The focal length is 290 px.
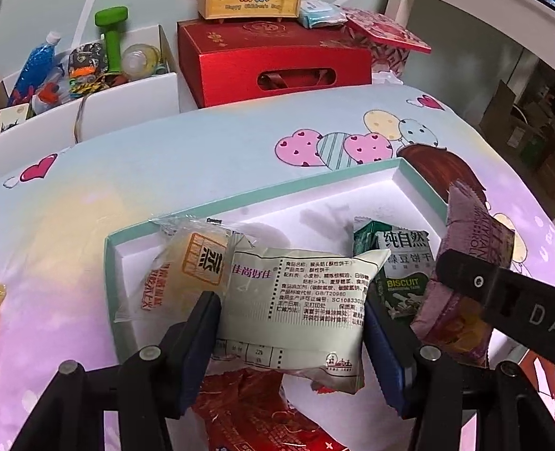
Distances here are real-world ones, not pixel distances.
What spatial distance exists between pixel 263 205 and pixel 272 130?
12.9 centimetres

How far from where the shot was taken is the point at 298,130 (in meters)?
0.336

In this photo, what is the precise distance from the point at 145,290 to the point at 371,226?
0.168 m

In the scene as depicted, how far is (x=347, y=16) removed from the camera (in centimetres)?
49.9

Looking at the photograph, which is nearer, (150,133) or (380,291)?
(380,291)

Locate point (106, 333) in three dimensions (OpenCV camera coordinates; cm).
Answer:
(-12.8, 8.0, 17.8)

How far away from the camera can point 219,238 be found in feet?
0.613

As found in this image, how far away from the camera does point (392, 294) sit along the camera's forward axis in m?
0.162

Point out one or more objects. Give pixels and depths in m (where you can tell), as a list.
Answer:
- pale green snack packet [298, 305]: 0.103 m
- green biscuit carton [402, 267]: 0.173 m
- clear-wrapped yellow cake [185, 267]
- white tray [412, 187]: 0.280 m
- red gift box [275, 64]: 0.418 m
- cartoon-printed tabletop [147, 163]: 0.283 m

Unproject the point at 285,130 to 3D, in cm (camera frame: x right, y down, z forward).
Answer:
(0.9, -11.4, 33.6)

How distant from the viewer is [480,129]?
134.6 centimetres

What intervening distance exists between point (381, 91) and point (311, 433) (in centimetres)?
46.5

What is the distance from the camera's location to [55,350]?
0.161 meters

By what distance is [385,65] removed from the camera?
59.0 centimetres

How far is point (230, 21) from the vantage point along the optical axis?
0.484 m

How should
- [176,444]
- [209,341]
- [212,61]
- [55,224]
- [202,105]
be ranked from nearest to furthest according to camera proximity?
[209,341] → [176,444] → [55,224] → [212,61] → [202,105]

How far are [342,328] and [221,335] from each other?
0.045 m

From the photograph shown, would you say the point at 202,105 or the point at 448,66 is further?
the point at 448,66
